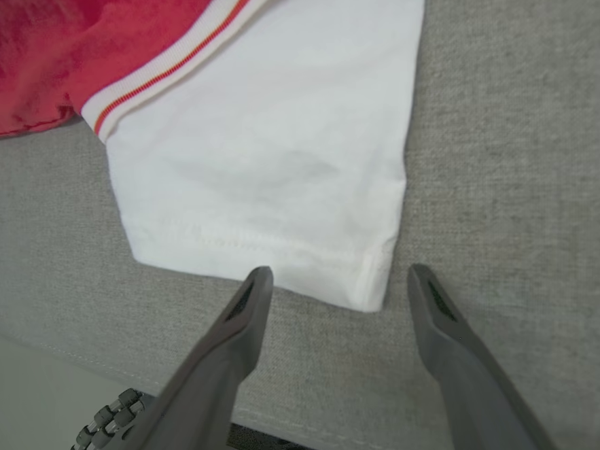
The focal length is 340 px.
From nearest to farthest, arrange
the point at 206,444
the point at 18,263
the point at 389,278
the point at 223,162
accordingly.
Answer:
the point at 206,444
the point at 389,278
the point at 223,162
the point at 18,263

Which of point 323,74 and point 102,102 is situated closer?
point 323,74

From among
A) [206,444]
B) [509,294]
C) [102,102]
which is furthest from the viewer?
[102,102]

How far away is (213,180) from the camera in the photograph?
13.3 centimetres

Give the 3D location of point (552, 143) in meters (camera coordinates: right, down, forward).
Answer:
(0.064, -0.021, 0.079)

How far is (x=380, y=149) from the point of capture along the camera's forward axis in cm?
10.2

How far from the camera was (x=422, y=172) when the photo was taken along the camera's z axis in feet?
0.315

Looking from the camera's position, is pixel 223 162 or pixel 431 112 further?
pixel 223 162

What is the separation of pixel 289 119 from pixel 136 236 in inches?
3.39

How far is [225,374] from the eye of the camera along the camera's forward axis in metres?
0.071

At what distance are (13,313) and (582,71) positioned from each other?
0.286m

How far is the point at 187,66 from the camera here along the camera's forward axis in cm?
13.8

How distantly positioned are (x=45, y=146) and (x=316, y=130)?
162mm

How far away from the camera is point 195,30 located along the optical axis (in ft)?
0.441

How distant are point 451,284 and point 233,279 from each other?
0.083 m

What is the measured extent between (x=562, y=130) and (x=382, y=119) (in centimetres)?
4.7

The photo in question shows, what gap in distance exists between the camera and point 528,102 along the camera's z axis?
0.082 m

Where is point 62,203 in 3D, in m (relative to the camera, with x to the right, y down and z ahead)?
(-0.121, -0.011, 0.183)

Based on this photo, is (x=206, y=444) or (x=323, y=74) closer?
(x=206, y=444)

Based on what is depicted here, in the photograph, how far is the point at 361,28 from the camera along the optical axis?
0.104m

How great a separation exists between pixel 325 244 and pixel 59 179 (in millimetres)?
153

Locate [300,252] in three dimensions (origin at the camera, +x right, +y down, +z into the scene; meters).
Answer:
(0.000, 0.010, 0.120)

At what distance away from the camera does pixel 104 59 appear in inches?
6.39
